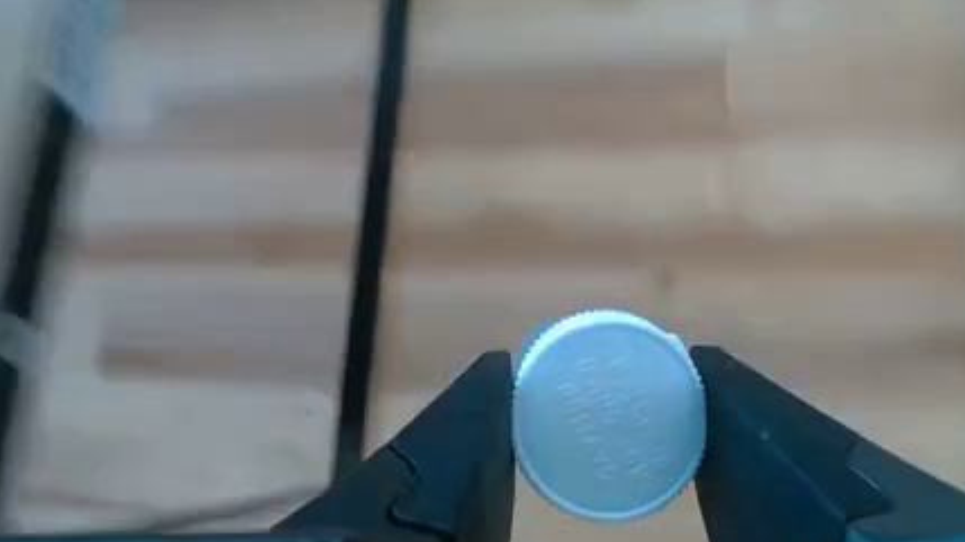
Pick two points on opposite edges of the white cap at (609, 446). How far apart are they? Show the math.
True size ≈ 2.7 cm
Edge pixels: (609, 311), (609, 520)
Size in pixels = 520 - 311 = 209 px
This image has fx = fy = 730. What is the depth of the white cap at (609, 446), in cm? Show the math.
Depth = focal length * true size / size in pixels = 730 * 2.7 / 209 = 9.4 cm
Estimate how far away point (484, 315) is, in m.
0.25
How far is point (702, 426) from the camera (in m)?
0.09
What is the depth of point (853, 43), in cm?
25.6
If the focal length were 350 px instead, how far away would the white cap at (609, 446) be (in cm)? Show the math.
Depth = focal length * true size / size in pixels = 350 * 2.7 / 209 = 4.5 cm
